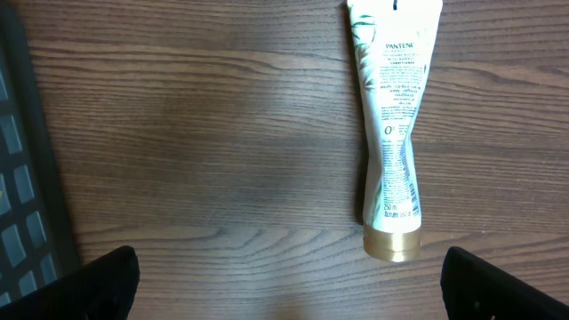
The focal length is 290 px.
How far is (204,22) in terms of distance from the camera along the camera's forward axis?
0.235 m

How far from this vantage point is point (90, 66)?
23.9cm

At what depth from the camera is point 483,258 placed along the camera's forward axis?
29.9 centimetres

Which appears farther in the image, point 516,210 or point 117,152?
point 516,210

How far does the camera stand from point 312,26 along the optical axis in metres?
0.239

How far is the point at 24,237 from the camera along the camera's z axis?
224 millimetres

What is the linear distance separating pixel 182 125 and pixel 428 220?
0.828ft

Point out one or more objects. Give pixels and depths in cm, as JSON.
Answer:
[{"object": "tube", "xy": [390, 133], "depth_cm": 22.9}]

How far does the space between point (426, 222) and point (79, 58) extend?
0.348 metres

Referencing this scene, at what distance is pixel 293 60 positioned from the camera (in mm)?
245

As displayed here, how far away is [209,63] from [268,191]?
12.4 cm

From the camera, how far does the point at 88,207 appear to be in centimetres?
26.8

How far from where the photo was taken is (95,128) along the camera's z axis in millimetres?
252

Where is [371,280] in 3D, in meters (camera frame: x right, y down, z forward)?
(0.089, 0.125, 0.300)

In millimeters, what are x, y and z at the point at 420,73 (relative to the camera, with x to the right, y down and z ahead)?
(102, -66, 217)

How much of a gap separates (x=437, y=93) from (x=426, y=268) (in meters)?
0.178

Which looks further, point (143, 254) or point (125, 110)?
point (143, 254)

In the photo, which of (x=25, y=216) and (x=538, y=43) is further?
(x=538, y=43)
